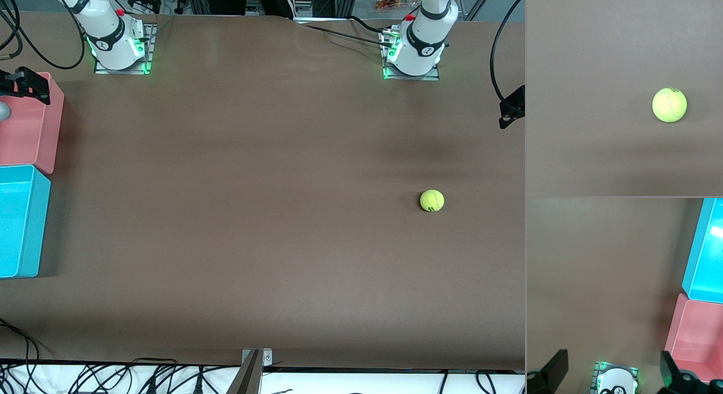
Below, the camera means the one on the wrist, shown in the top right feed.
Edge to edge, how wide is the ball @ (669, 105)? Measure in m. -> 0.066 m
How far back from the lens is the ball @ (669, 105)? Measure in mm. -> 531 mm
